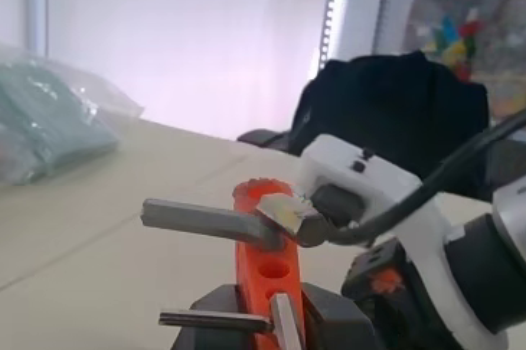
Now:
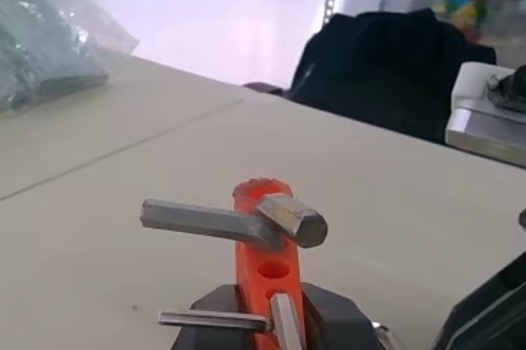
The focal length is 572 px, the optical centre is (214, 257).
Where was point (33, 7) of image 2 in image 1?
[47, 86]
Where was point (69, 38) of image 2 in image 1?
[81, 112]
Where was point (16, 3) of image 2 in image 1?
[31, 84]
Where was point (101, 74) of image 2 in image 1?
[112, 141]
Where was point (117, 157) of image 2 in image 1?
[131, 225]
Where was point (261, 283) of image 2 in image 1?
on the gripper
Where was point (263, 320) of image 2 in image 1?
on the gripper
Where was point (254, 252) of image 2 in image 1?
on the gripper
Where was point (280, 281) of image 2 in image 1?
on the gripper
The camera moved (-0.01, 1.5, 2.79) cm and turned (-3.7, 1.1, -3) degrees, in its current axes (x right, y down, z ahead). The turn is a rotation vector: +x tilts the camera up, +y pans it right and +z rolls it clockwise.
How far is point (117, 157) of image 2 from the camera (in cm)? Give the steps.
In image 1: (131, 225)
Lens distortion: small
Corrected for the turn = (131, 225) rotated by (3.7, -1.1, 3) degrees = (122, 183)
Parallax in y = 183 - 157 = 26 px
Pixels from centre = 183 - 257 = -74 px
Depth = (focal length * move down - pixels from centre * move ahead) / parallax = (572 * 1.5 - (-74) * 2.79) / 26 = (858 - (-206.46)) / 26 = 1064.46 / 26 = 40.9 cm
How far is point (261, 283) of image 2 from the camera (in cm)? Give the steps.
In image 1: it moves with the camera, so can't triangulate
Depth ~ 8.4 cm
